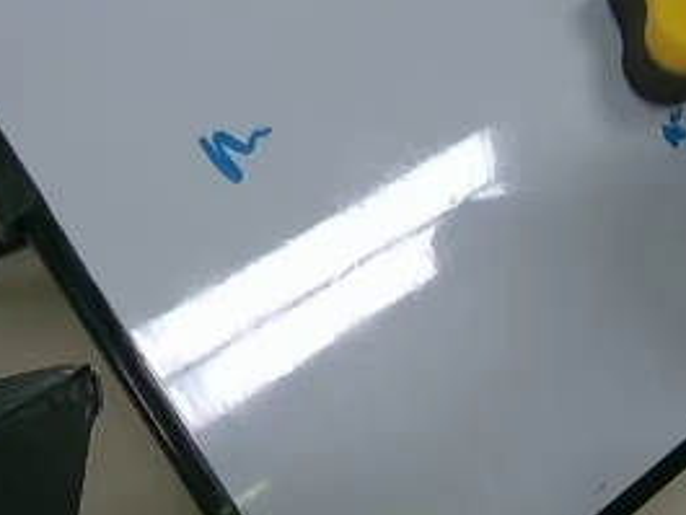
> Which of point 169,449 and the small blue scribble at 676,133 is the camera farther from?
The small blue scribble at 676,133 lies farther out.
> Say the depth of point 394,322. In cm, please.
I'd say 19.7 cm.
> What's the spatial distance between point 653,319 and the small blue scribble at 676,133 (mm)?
approx 49 mm
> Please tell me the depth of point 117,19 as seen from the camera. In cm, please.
About 19.9 cm from the camera.
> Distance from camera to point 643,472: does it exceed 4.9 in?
Yes
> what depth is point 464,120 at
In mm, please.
About 220 mm from the camera.
